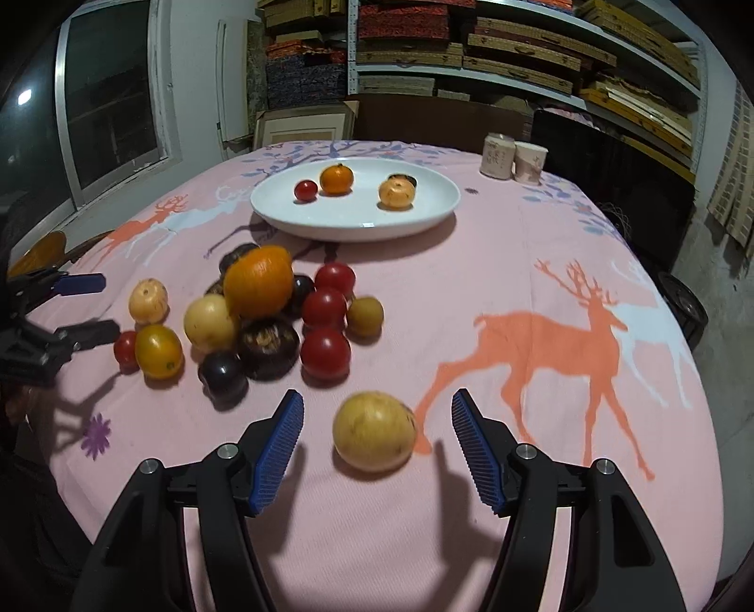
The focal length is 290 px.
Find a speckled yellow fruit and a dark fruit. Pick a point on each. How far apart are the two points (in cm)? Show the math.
Speckled yellow fruit: pixel (372, 428), depth ≈ 11.5 cm
Dark fruit: pixel (221, 373), depth ≈ 14.6 cm
Gap across the image ≈ 8.8 cm
Depth gap = 14.6 - 11.5 = 3.1 cm
Total distance = sqrt(gap across the image^2 + depth gap^2) = sqrt(8.8^2 + 3.1^2) = 9.3 cm
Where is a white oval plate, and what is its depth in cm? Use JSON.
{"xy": [347, 226], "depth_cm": 23.8}
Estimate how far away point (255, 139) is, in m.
1.372
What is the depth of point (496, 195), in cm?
42.1
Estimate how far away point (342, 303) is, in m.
0.191
